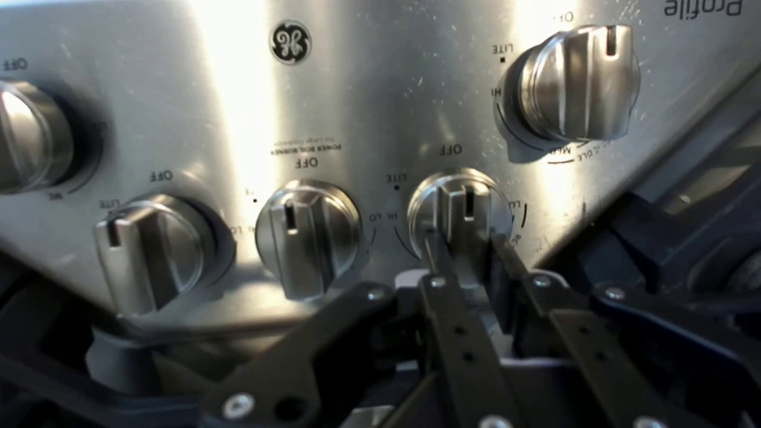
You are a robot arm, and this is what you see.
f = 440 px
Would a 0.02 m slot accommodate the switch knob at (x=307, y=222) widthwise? no
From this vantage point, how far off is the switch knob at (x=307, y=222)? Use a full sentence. Relative to the camera, the switch knob at (x=307, y=222) sits at a depth of 0.153 m.
